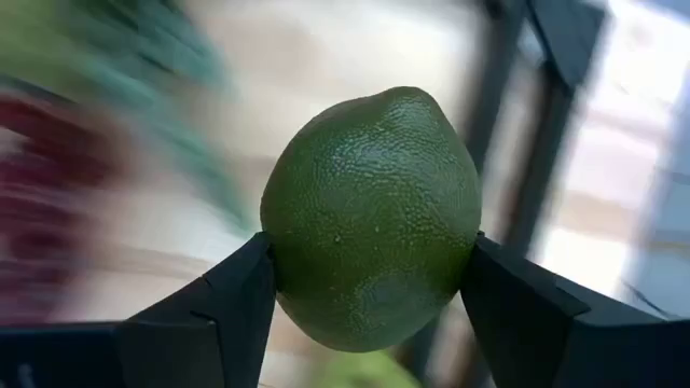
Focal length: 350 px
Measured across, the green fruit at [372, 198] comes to 6 cm.
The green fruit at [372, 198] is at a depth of 8 cm.
